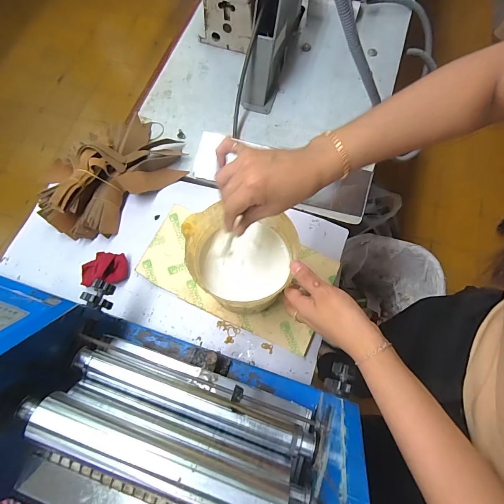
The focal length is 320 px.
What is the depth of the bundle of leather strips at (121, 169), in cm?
58.6
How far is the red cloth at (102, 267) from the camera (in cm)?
55.1
